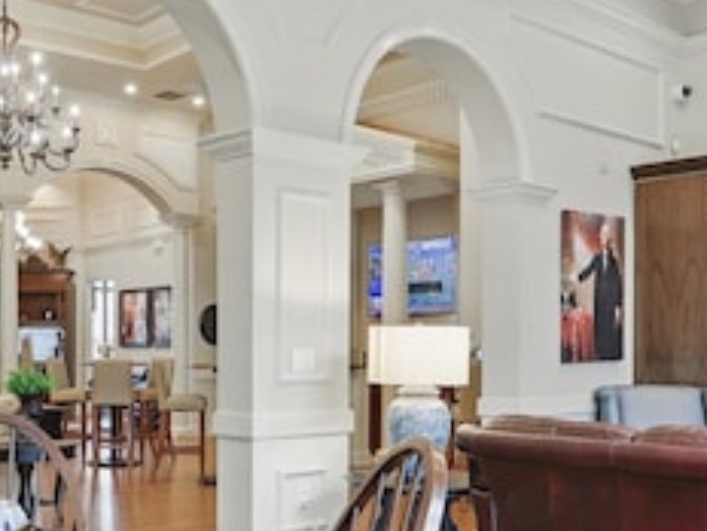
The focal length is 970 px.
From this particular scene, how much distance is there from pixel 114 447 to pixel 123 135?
320cm

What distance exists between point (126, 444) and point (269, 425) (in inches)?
201

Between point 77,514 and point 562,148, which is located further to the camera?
point 562,148

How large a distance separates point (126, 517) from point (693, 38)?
17.0 feet

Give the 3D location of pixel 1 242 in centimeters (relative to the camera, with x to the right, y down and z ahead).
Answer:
(-367, -25, 965)

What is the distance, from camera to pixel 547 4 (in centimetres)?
635

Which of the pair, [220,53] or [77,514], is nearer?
[77,514]

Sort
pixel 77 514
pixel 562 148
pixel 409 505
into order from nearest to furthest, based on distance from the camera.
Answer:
pixel 409 505 < pixel 77 514 < pixel 562 148

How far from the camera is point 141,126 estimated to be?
10.1m

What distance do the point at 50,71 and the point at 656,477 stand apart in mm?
6680

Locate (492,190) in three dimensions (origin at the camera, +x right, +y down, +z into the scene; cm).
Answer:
(78, -42, 612)

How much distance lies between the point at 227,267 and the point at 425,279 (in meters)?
6.30

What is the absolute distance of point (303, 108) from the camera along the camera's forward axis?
4.79 m

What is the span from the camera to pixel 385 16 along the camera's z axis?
5.29 metres

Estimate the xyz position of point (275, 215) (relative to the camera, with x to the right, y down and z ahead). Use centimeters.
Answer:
(-39, -23, 459)

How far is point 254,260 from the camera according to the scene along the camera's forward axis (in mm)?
4498

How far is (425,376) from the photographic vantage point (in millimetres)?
4393

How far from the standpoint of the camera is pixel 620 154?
701cm

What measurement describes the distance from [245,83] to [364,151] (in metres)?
0.83

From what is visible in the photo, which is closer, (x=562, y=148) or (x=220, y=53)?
(x=220, y=53)

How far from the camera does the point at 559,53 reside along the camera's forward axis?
6455mm

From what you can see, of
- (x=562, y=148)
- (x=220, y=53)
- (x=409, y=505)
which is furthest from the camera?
(x=562, y=148)

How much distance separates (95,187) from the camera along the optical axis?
46.9ft
